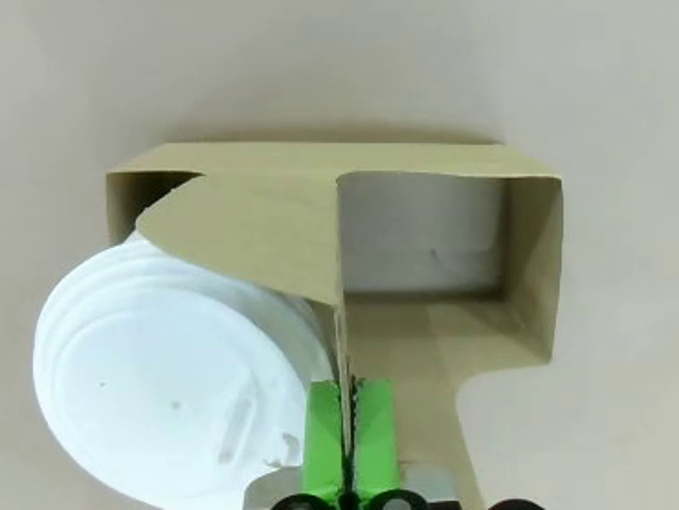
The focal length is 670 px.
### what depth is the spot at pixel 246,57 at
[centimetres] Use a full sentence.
Looking through the camera, the spot at pixel 246,57 is about 32.4cm away.

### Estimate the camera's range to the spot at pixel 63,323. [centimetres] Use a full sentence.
The spot at pixel 63,323 is at a depth of 16.8cm.

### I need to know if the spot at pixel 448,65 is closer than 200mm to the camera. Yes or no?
no

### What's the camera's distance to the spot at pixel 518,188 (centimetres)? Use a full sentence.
The depth of the spot at pixel 518,188 is 32.4cm.

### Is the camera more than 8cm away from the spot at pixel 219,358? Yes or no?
yes

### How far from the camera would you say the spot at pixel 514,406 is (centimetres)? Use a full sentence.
Seen from the camera, the spot at pixel 514,406 lies at a depth of 37.7cm.

